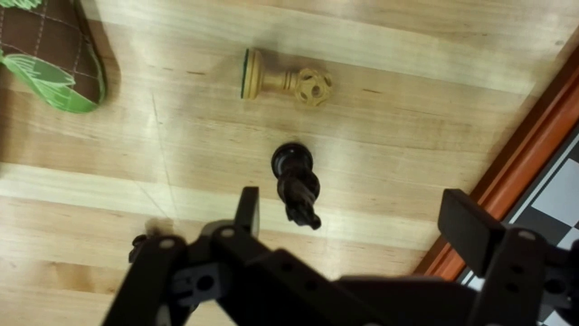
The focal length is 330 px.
- the spot at (567, 82) camera range: 22 cm
- range to the spot at (533, 71): 23 cm
- greater camera distance (the spot at (488, 122), the spot at (516, 294)): the spot at (488, 122)
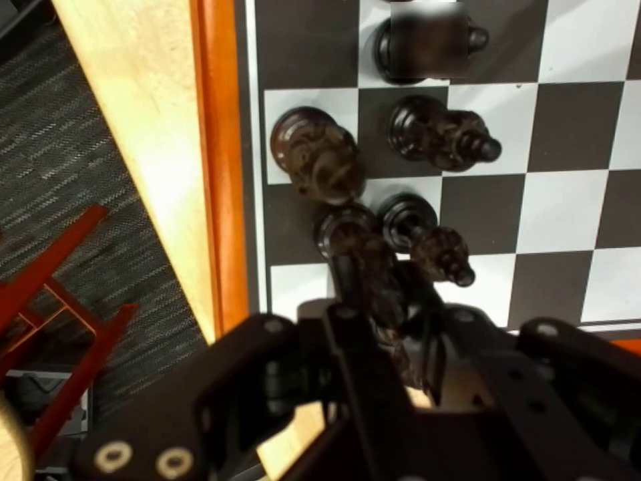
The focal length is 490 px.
- the spot at (9, 248) camera range: 122 cm
- range to the spot at (584, 445): 8 cm
- greater camera distance (the spot at (70, 198), the spot at (403, 403)): the spot at (70, 198)
